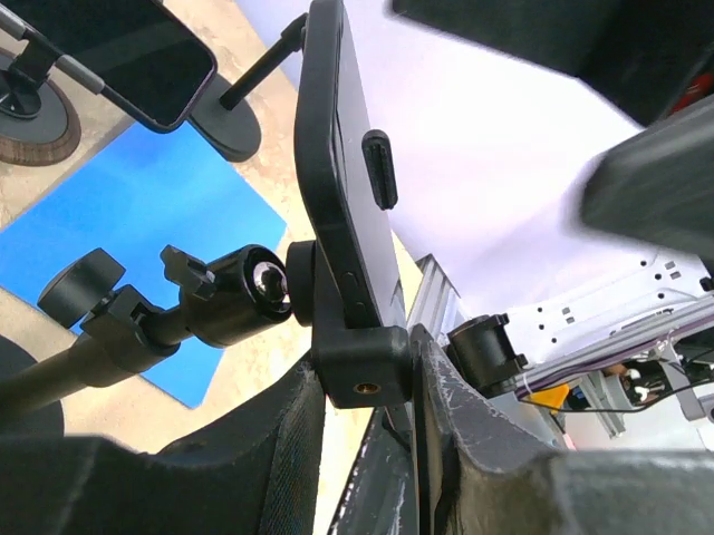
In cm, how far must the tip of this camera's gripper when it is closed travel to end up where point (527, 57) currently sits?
10.8

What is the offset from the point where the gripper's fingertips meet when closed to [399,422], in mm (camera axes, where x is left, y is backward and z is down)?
(-41, -377, 145)

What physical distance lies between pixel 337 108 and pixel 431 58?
0.67 meters

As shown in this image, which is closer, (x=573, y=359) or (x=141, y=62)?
(x=141, y=62)

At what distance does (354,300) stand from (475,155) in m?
0.68

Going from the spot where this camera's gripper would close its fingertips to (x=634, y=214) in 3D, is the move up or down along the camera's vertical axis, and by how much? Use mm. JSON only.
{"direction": "up", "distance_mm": 34}

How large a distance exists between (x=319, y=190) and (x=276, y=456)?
0.05 metres

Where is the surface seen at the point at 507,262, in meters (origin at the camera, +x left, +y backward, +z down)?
(-0.258, -0.802, -0.009)

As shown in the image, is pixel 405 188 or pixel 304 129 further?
pixel 405 188

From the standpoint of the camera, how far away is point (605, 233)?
6.9cm

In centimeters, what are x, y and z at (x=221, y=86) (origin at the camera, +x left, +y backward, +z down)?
(14.6, -53.9, -19.7)

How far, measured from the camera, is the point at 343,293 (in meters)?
0.11

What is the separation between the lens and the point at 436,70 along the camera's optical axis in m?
0.70

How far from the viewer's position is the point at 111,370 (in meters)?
0.21

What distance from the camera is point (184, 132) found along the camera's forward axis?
1.477ft

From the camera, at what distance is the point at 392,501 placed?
1.514ft

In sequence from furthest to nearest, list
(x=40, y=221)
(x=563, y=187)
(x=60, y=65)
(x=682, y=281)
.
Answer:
(x=563, y=187) → (x=682, y=281) → (x=40, y=221) → (x=60, y=65)

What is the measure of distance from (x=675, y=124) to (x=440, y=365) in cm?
8.0

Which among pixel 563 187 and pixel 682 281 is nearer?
pixel 682 281

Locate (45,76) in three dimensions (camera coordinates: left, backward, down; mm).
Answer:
(210, -346, -130)

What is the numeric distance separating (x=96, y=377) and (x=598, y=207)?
0.21m

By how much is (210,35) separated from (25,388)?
50.6 centimetres

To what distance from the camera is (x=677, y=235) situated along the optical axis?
7.1cm

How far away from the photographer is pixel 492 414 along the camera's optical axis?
9.1 centimetres

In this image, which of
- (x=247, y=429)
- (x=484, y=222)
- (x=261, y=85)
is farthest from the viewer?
(x=484, y=222)

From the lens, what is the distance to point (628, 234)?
2.72 inches

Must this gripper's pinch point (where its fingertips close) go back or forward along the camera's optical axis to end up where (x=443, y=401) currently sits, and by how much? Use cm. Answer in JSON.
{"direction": "back", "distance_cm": 4.9}
